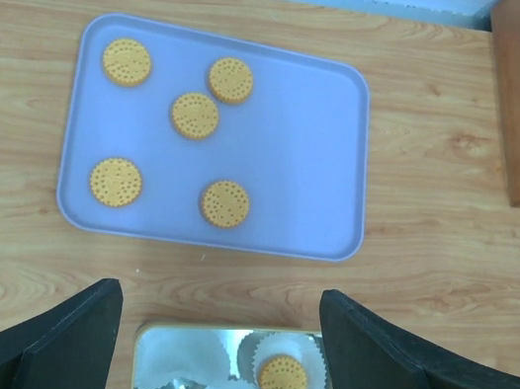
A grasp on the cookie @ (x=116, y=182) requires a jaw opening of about 4.7cm.
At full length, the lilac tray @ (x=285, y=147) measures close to 31.2cm.
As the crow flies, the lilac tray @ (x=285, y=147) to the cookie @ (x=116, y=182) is 18.0cm.
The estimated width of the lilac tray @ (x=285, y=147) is 22.1cm.
